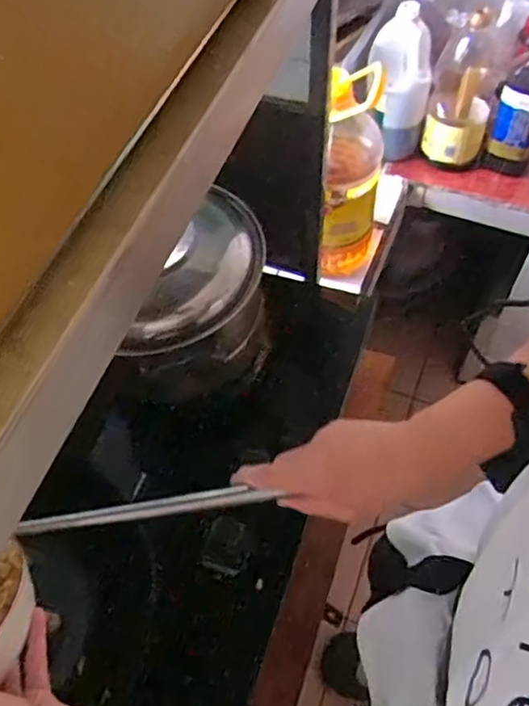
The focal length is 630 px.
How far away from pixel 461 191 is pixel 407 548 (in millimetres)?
764

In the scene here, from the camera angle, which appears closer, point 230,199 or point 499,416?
point 499,416

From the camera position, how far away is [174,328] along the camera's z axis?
678 mm

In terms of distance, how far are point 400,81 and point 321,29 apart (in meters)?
0.471

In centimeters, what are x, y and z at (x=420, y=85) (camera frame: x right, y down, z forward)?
(26.9, -46.2, 105.8)

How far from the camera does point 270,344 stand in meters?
0.936

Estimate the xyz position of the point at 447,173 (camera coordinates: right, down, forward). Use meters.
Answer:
(0.340, -0.335, 1.150)

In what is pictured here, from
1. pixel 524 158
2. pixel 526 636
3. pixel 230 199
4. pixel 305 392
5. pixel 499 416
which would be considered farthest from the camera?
pixel 524 158

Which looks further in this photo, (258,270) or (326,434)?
(258,270)

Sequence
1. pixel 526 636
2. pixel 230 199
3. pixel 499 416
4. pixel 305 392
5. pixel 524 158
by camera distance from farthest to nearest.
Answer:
pixel 524 158
pixel 305 392
pixel 230 199
pixel 499 416
pixel 526 636

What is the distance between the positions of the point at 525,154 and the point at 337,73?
0.474m

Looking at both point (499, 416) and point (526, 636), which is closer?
point (526, 636)

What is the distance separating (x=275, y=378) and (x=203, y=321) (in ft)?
0.859

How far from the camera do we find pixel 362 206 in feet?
3.118

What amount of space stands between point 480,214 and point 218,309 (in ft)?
2.166

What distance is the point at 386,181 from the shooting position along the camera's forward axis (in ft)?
3.777

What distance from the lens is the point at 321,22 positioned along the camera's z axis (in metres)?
0.618

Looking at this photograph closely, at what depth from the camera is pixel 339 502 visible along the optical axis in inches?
18.40

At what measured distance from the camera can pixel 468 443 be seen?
0.462 m

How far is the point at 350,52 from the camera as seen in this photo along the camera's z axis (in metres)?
1.010

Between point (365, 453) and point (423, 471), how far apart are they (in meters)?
0.044

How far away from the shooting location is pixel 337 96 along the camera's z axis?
0.824 m

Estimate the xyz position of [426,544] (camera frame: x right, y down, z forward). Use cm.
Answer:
(13.7, 16.1, 54.0)
